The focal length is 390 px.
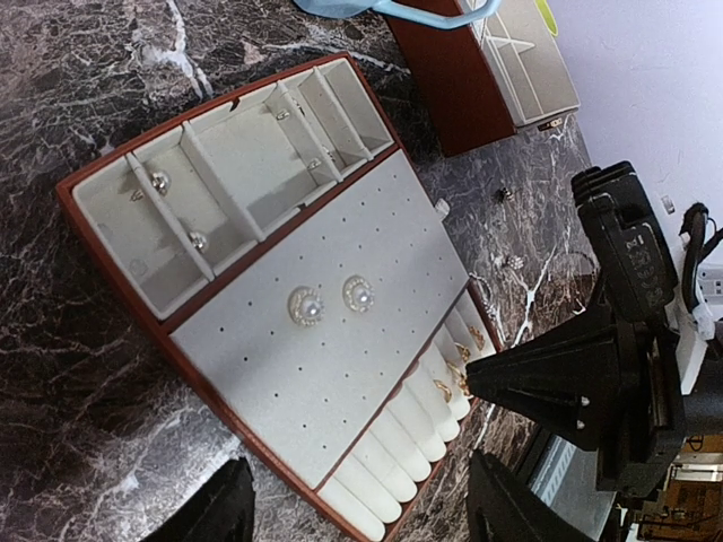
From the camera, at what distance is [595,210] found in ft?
0.331

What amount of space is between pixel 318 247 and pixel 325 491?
10.5 centimetres

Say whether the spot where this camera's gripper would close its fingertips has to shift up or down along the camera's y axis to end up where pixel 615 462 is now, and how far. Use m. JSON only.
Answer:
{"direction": "down", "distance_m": 0.034}

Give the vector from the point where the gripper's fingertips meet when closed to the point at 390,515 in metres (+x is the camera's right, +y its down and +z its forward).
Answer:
(0.017, 0.070, 0.079)

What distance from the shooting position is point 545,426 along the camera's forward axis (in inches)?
6.86

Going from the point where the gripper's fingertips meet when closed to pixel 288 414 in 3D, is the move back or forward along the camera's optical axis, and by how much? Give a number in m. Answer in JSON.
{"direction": "forward", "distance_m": 0.050}

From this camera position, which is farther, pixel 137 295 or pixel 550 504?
pixel 550 504

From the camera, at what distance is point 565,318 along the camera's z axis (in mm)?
394

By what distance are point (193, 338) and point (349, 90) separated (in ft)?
0.463

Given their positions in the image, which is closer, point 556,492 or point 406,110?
point 406,110

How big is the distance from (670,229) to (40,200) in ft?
0.701

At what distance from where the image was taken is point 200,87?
154 millimetres

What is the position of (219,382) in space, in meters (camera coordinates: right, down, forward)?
(-0.046, 0.038, 0.127)

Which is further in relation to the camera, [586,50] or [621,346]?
[586,50]

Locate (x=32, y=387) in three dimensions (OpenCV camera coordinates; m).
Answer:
(-0.113, 0.041, 0.100)

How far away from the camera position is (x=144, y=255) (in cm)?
11.5

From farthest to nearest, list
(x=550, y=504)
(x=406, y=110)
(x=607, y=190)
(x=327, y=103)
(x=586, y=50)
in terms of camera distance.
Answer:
(x=586, y=50), (x=550, y=504), (x=406, y=110), (x=327, y=103), (x=607, y=190)

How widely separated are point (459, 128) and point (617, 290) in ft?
0.584

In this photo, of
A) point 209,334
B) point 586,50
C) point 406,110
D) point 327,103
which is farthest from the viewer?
point 586,50

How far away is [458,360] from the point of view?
215mm

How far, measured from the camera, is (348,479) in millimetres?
158

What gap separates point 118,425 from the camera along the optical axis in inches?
4.69

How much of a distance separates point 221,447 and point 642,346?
186 millimetres

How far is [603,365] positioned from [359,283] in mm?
113

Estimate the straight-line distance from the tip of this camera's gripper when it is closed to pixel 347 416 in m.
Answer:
0.068

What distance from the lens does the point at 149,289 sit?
115 millimetres

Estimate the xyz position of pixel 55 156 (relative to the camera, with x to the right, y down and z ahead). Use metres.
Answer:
(-0.112, -0.044, 0.112)
